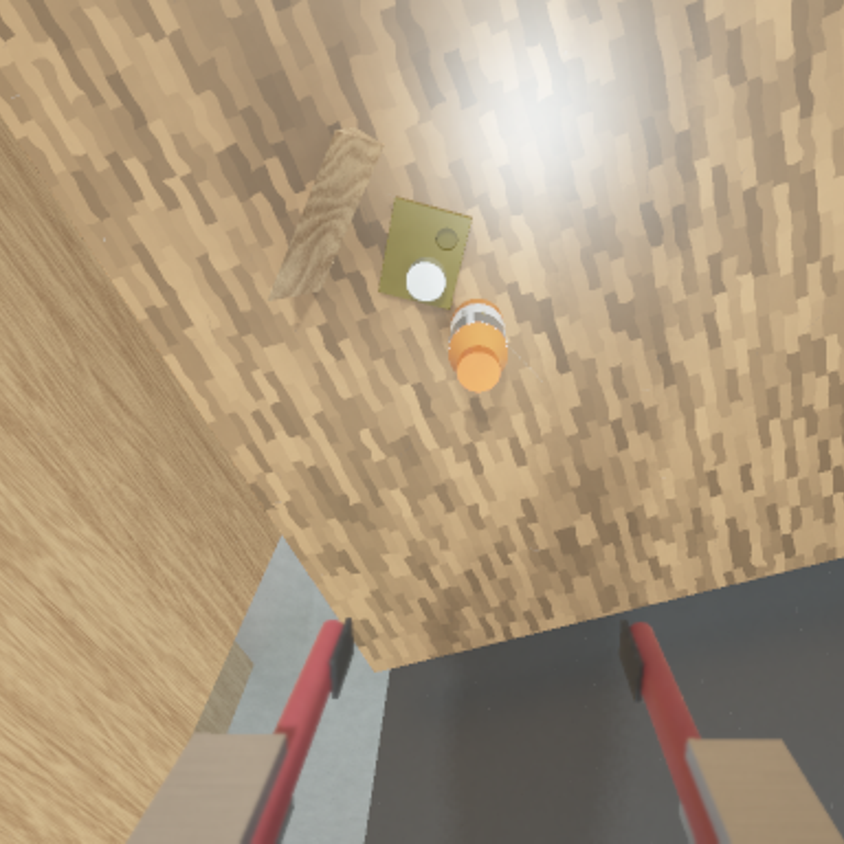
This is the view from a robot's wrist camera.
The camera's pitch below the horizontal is 61 degrees.
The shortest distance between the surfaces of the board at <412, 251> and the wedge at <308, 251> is 0.023 m.
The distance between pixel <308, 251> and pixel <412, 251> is 0.079 m.
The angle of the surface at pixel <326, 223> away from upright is 19 degrees.
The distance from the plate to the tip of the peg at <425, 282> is 0.019 m.
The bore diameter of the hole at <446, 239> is 0.017 m.
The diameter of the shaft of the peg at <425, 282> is 0.030 m.
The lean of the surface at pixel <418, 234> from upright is 90 degrees.
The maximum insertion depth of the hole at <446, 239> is 0.008 m.
